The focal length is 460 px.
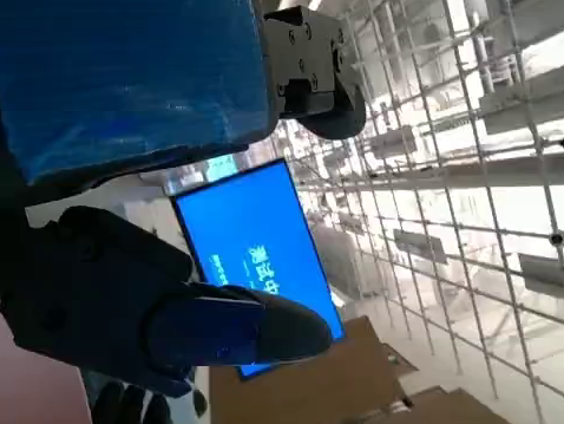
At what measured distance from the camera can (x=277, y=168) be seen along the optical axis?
140.1 cm

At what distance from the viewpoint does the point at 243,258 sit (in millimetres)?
1353

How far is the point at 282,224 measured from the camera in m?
1.39

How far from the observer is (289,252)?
1385 mm
